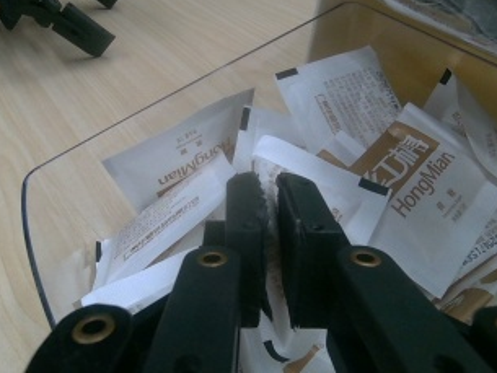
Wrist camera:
Query: If someone looks at a mirrored copy of this photo, which side, right or left, should they search for the white paper packet at (447, 197)?
Result: left
Query: If this photo were flipped horizontally, which side of the thin white packet at (336, 92) would the white paper packet at (447, 197) appear on, right or left?
Result: left
